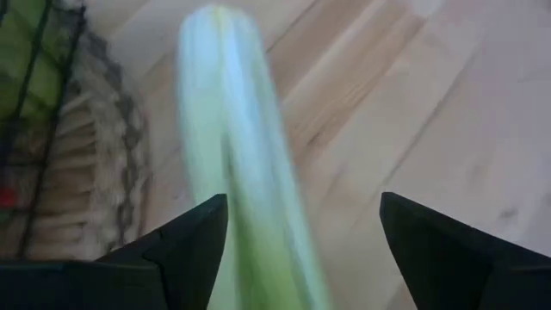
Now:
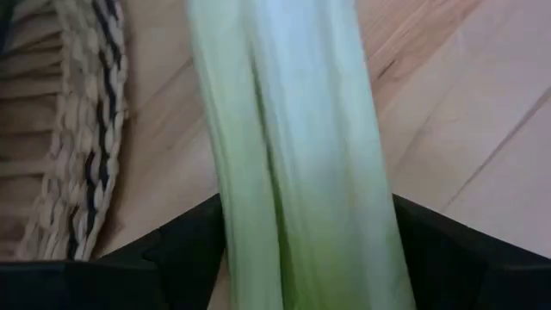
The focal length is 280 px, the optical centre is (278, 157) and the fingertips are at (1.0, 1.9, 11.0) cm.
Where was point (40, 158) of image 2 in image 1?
[84, 211]
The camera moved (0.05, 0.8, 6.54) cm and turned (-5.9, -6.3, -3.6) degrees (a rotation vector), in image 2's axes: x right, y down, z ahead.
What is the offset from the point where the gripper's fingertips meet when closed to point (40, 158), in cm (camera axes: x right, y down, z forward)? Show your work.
Match in image 1: (84, 211)
Lens distortion: small
Without the rotation = (84, 211) rotated by (5.9, 6.3, 3.6) degrees = (127, 169)
Parallax in x = 127 - 40 = 87 px
Pixels from centre = 127 - 278 = -151 px
Depth = (focal length · move right - pixels from centre · move ahead) / parallax = (280 · 0.05 - (-151) · 6.54) / 87 = (14 - (-987.54)) / 87 = 1001.54 / 87 = 11.5 cm
Right of the camera = (x - centre x) · depth / focal length = (40 - 278) · 11.5 / 280 = -9.8 cm
Down from the camera = (y - centre y) · depth / focal length = (158 - 157) · 11.5 / 280 = 0.0 cm
From the fingertips = (right, down, depth) - fingertips = (-9.8, 0.0, 11.5) - (1.0, 1.9, 11.0) = (-10.8, -1.9, 0.5) cm
Between the fingers? no
